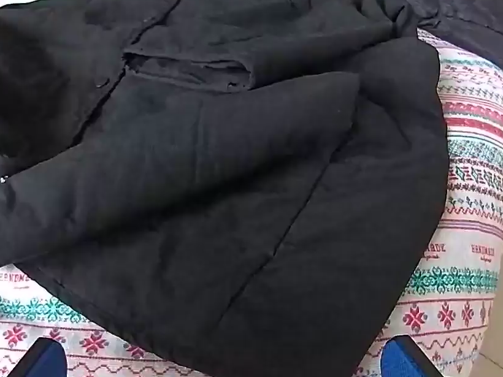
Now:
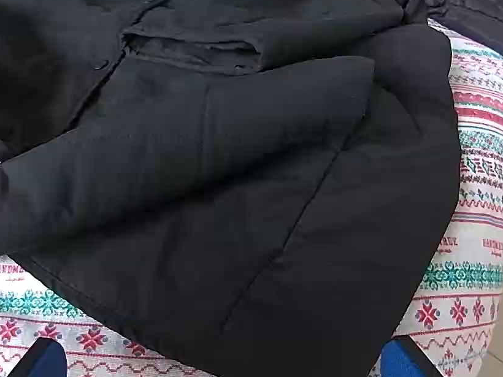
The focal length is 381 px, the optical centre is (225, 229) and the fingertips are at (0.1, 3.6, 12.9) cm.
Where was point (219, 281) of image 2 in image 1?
[212, 286]
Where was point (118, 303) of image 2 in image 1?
[118, 308]
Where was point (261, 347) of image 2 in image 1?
[251, 348]
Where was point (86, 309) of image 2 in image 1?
[88, 315]
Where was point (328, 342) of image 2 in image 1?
[314, 344]
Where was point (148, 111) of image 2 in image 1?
[146, 127]
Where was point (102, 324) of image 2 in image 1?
[103, 329]
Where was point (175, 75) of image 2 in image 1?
[171, 92]
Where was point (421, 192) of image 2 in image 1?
[407, 200]
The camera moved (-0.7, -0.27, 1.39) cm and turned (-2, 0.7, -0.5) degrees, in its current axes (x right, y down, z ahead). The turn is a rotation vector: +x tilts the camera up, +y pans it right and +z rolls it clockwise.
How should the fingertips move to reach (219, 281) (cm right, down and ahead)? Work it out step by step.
Match in image 1: (212, 286)
Lens distortion: small
Without the rotation = (212, 286) rotated by (2, -0.7, 0.5) degrees = (207, 272)
Parallax in x = 207 - 219 = -12 px
Pixels from centre = 207 - 225 = -18 px
Depth = (focal length · move right - pixels from centre · move ahead) / parallax = (381 · (-0.7) - (-18) · 1.39) / (-12) = (-266.7 - (-25.02)) / (-12) = -241.68 / (-12) = 20.1 cm
Right of the camera = (x - centre x) · depth / focal length = (219 - 225) · 20.1 / 381 = -0.3 cm
Down from the camera = (y - centre y) · depth / focal length = (281 - 229) · 20.1 / 381 = 2.7 cm
Offset = (right, down, depth) - fingertips = (-0.3, 2.7, 20.1) - (0.1, 3.6, 12.9) = (-0.4, -0.9, 7.2) cm
Between the fingers? no
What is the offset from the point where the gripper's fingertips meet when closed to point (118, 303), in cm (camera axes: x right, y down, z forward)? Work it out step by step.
Match in image 1: (118, 308)
Lens distortion: small
Without the rotation = (118, 308) rotated by (2, -0.7, 0.5) degrees = (113, 294)
Parallax in y = 294 - 303 = -9 px, too small to triangulate
Depth by eye ≈ 21.1 cm
Right of the camera ≈ -6.1 cm
Down from the camera ≈ 4.2 cm
Offset = (right, down, depth) - fingertips = (-6.1, 4.2, 21.1) - (0.1, 3.6, 12.9) = (-6.2, 0.6, 8.2) cm
Between the fingers? no
